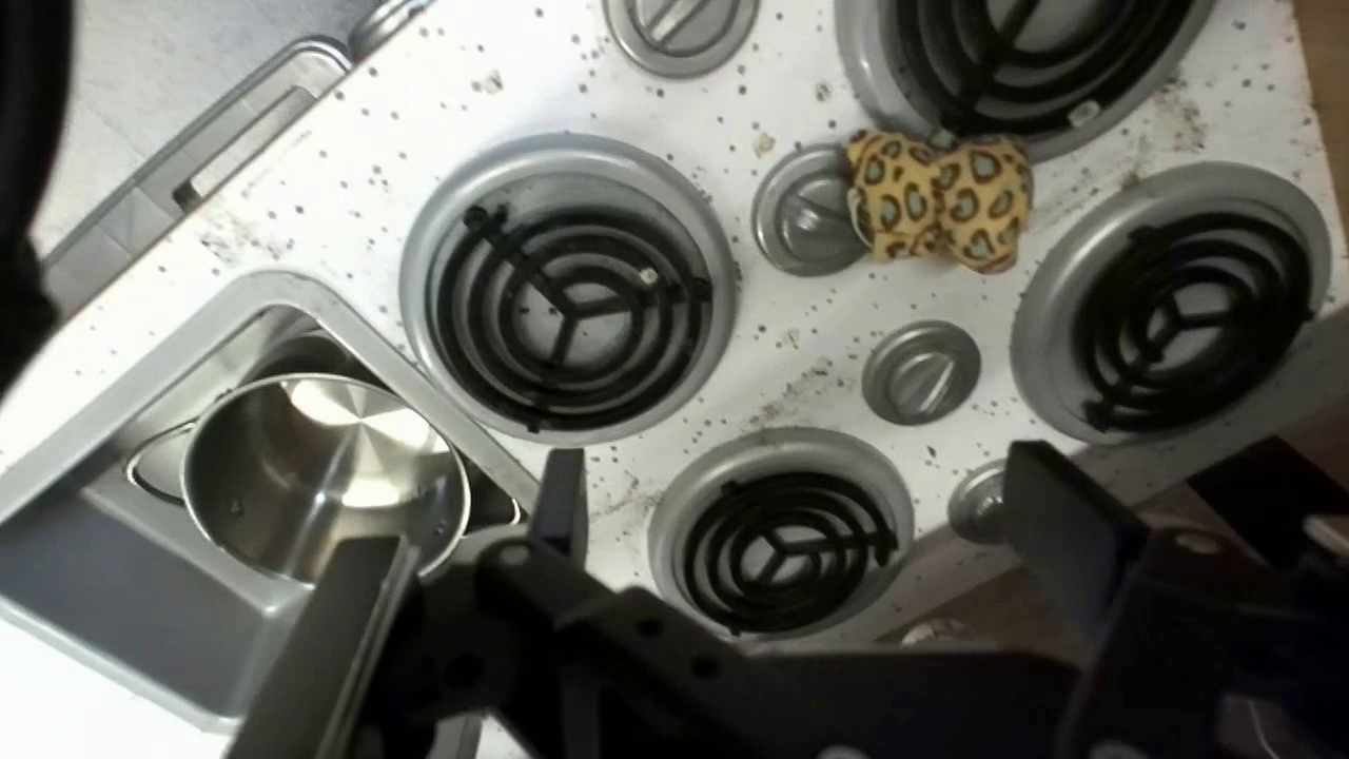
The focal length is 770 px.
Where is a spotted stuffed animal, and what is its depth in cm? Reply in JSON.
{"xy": [939, 201], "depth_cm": 28.0}
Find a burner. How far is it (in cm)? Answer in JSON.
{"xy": [788, 536], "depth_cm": 38.4}
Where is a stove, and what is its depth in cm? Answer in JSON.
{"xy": [1037, 70], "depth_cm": 27.4}
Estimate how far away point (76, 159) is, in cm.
72.7
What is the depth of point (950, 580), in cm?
41.8
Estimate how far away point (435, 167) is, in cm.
28.0
